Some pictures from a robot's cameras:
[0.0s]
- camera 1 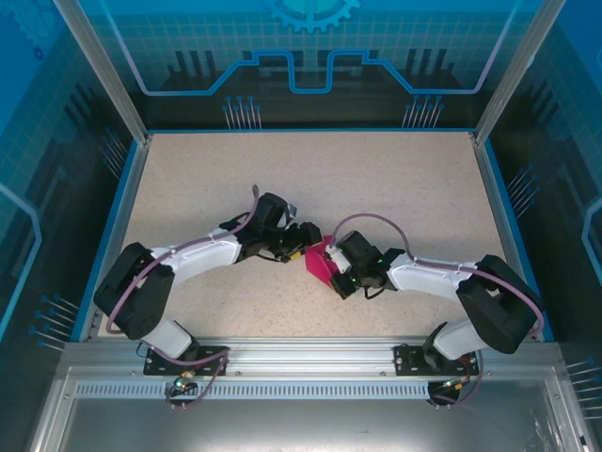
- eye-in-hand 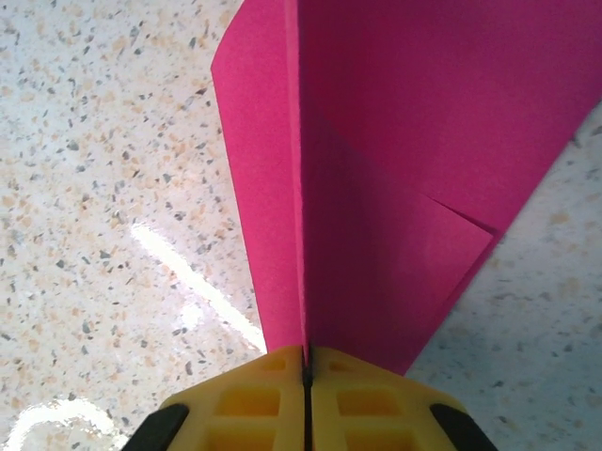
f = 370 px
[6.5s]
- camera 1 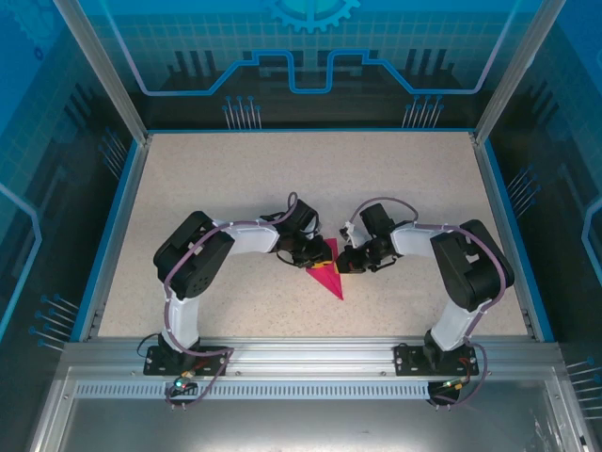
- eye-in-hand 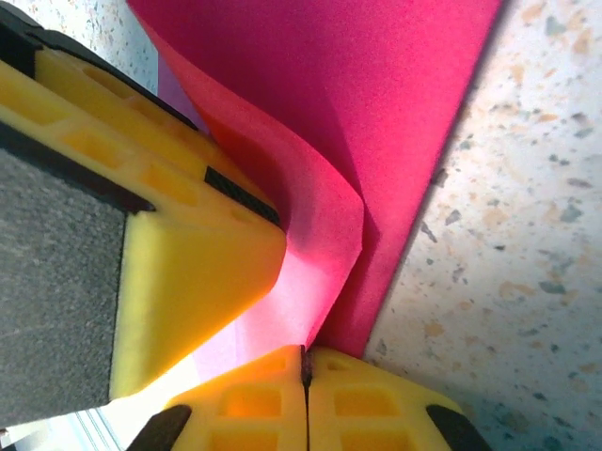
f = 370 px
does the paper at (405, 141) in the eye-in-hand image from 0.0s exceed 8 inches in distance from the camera No
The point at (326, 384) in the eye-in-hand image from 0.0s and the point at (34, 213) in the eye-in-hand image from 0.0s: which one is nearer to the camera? Closer: the point at (326, 384) in the eye-in-hand image from 0.0s
